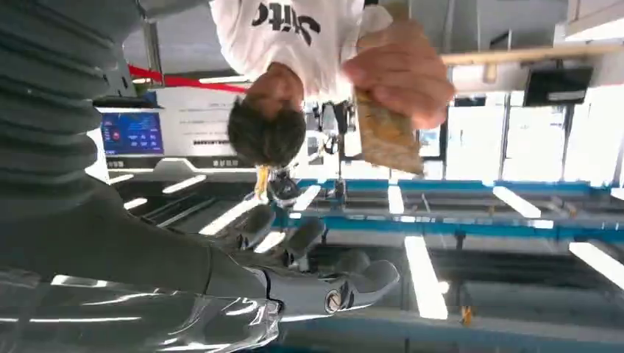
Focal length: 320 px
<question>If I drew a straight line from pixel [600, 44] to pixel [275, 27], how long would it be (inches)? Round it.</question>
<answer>About 94 in.</answer>
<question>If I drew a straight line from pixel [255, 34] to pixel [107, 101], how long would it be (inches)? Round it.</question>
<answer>About 30 in.</answer>
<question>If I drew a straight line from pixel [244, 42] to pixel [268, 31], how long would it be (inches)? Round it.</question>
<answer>About 3 in.</answer>
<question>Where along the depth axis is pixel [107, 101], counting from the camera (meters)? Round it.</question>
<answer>About 1.23 m.</answer>
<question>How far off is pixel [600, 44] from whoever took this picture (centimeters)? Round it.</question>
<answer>About 206 cm.</answer>
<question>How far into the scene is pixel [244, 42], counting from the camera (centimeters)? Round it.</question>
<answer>About 85 cm.</answer>
